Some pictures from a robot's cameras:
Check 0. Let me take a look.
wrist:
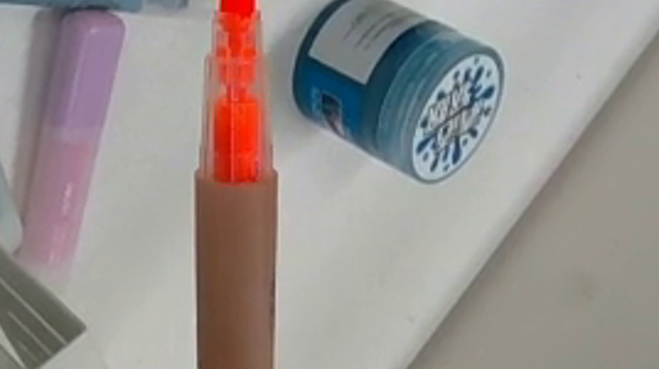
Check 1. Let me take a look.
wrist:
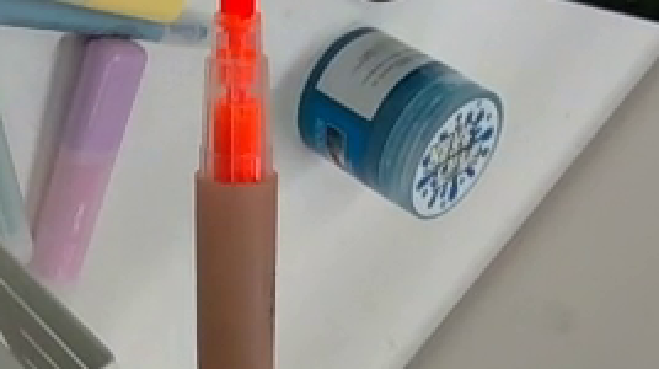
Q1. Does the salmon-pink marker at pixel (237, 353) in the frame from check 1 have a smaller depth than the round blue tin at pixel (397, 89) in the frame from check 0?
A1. yes

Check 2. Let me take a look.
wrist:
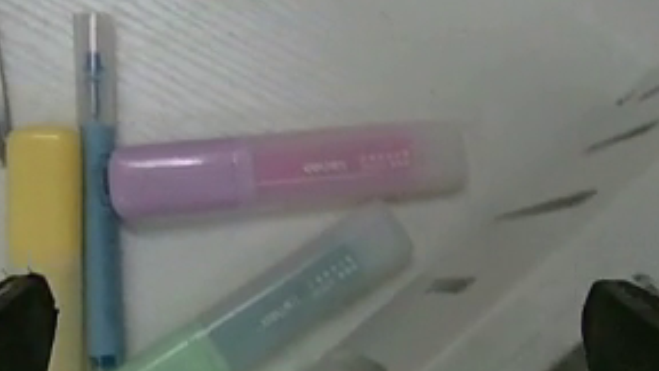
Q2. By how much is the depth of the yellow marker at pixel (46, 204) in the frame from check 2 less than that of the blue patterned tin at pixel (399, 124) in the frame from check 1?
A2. 131 millimeters

